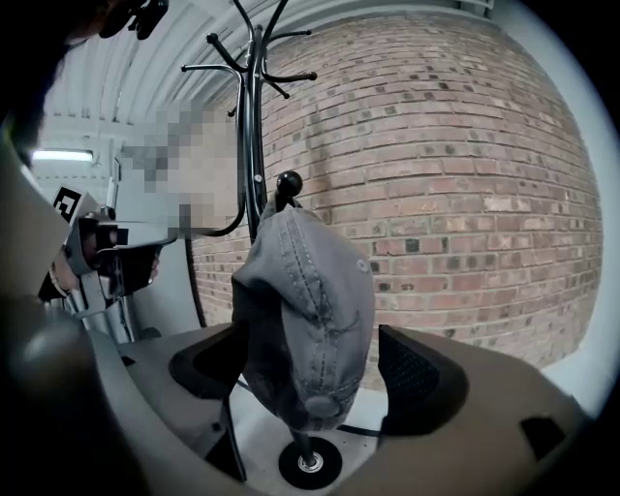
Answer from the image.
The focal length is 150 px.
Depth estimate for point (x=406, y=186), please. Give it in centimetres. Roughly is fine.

37cm

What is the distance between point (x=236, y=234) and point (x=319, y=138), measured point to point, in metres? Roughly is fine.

0.58m

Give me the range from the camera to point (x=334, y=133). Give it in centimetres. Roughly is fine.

44cm

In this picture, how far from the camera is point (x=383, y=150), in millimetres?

386mm

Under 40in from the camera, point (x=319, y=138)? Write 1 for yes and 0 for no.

1

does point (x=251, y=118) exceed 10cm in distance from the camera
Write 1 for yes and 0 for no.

1

